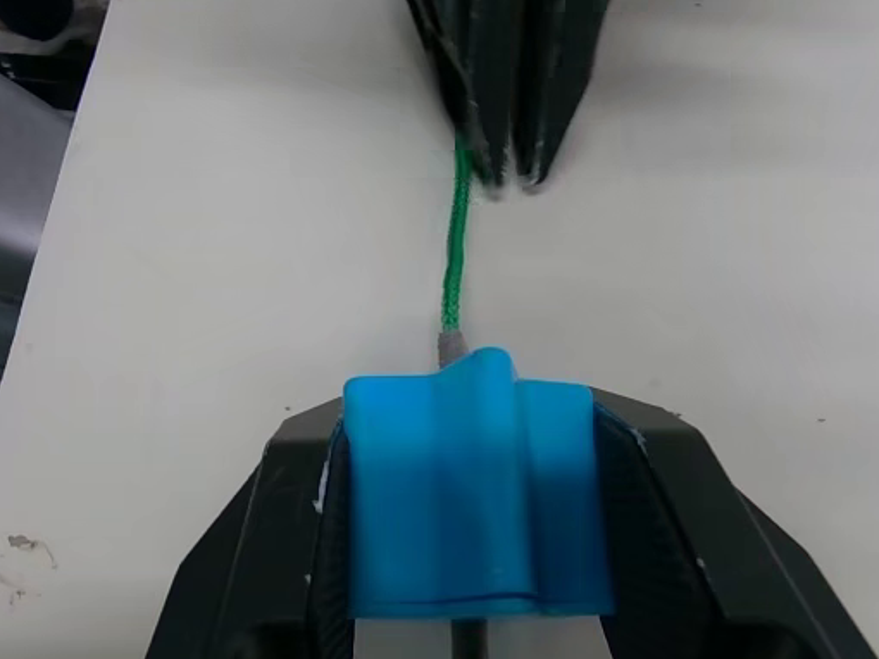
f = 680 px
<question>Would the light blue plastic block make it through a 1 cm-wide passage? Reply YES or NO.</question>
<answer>NO</answer>
